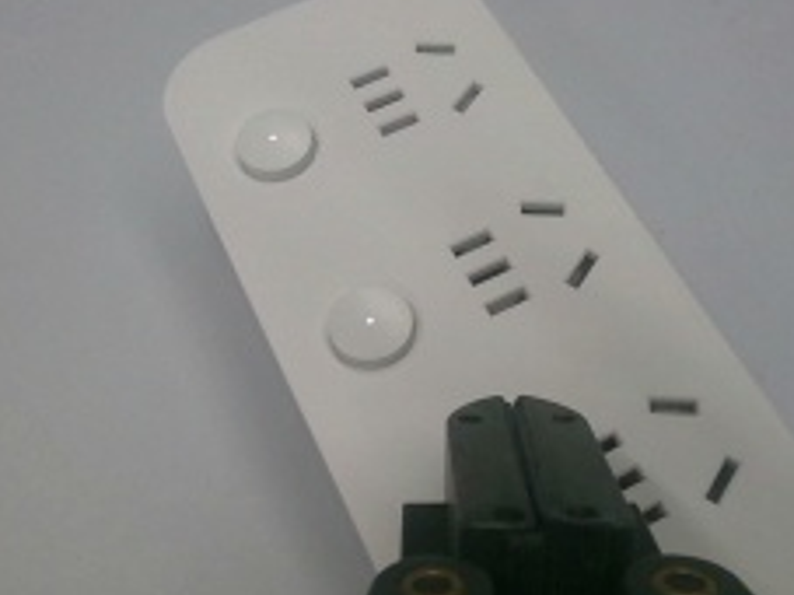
If the power strip tows the round white button at pixel (274, 141) behind it, which way is the pair heading in the image, right or left?
right
To close the gap between the round white button at pixel (274, 141) and the power strip by moving only the power strip, which way should the arm slide it in the image, right or left?
left
